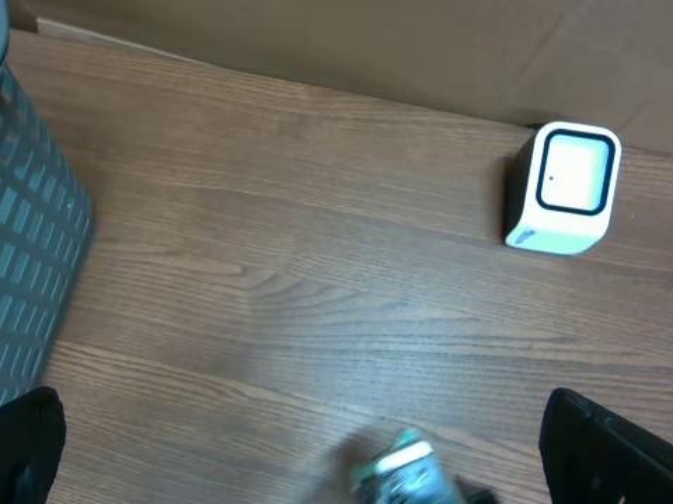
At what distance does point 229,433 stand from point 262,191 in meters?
0.271

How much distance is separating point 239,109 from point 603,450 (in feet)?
1.843

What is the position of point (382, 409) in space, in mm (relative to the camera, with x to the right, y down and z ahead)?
(46, 163, 475)

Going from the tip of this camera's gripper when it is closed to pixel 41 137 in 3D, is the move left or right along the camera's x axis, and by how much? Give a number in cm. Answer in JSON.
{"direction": "left", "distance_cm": 22.7}

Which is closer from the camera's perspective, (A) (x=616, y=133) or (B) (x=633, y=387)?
(B) (x=633, y=387)

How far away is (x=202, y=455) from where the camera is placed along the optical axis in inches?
17.50

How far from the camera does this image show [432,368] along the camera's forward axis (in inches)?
19.42

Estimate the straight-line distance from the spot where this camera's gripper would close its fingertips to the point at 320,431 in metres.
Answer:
0.397

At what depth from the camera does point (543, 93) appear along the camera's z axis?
545 millimetres

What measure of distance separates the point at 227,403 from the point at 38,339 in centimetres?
19.3

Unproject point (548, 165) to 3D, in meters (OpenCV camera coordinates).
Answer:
(0.218, -0.089, 0.491)

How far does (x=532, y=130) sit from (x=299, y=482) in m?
0.497

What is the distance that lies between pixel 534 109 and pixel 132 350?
545 millimetres

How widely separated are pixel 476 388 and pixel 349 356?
0.446ft

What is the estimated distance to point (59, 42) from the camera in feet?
1.890

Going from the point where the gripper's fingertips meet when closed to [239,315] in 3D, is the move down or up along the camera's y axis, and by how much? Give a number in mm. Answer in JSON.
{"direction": "down", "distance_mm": 36}

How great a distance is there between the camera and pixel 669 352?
0.524 meters

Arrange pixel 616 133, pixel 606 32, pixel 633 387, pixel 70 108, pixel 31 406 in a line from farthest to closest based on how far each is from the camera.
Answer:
pixel 616 133
pixel 70 108
pixel 633 387
pixel 606 32
pixel 31 406

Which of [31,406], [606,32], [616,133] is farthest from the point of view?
[616,133]

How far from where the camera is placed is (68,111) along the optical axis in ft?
1.792

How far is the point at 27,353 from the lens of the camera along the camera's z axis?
1.275ft

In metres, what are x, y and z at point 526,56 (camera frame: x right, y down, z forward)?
(0.201, -0.208, 0.503)

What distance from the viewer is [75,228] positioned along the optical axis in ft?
1.414

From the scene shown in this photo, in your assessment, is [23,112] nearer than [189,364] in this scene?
Yes

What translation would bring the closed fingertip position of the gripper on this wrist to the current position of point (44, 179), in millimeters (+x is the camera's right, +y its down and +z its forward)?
(-234, -94, 263)

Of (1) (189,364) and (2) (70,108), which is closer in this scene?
(1) (189,364)

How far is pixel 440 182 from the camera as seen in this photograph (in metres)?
0.562
